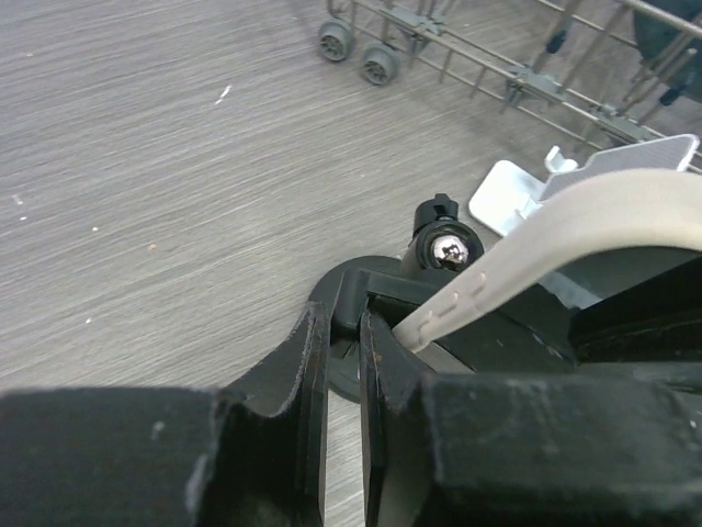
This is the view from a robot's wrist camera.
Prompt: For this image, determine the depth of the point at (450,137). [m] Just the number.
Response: 0.390

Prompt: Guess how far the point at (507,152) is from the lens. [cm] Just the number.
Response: 39.1

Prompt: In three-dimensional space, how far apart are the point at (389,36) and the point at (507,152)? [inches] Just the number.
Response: 5.7

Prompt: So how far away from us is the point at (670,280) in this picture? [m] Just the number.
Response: 0.081

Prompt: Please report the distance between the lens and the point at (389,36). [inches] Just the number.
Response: 14.0

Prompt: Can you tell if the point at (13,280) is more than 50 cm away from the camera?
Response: No

